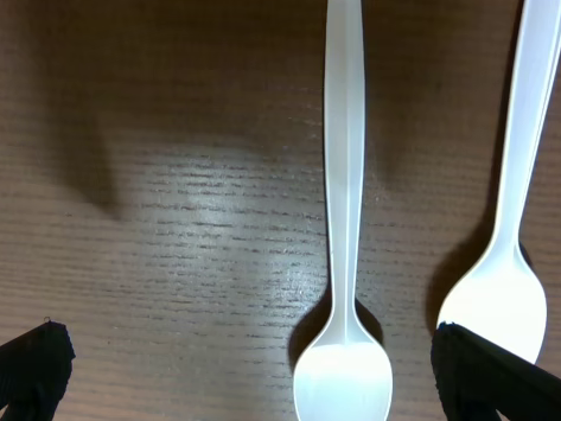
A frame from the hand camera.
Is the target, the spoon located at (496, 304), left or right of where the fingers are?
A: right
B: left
A

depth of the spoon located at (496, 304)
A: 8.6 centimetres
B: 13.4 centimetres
B

